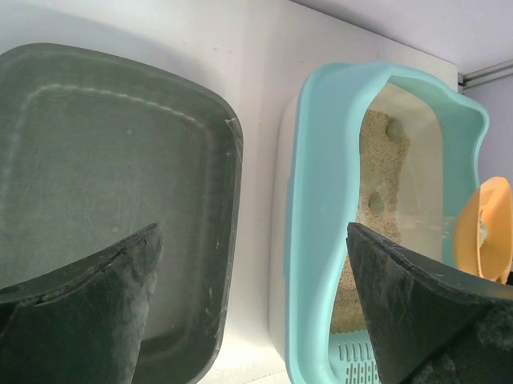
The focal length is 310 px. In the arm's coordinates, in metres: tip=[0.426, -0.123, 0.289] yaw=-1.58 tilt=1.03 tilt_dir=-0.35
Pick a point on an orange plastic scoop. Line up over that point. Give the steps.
Orange plastic scoop: at (486, 260)
Spot straight below the gripper: (149, 220)
Offset right in the picture ≈ 0.333 m
Offset up in the picture ≈ -0.049 m
Picture right, in the arm's axes = (cos(yaw), sin(yaw)) = (cos(-1.58), sin(-1.58)) = (-0.009, -1.000)
Picture up, in the arm's axes = (-sin(yaw), cos(yaw)) = (1.000, -0.009)
Move = offset right × picture right + offset up × picture up = 0.333 × (-0.009, -1.000) + (-0.049) × (1.000, -0.009) = (-0.052, -0.333) m
Target = tip + move = (0.426, -0.123) + (-0.052, -0.333) = (0.374, -0.456) m
Distance to move = √((-0.052)² + (-0.333)²) = 0.337 m
Lined up already (within 0.02 m)? 0.337 ≥ 0.02, so no
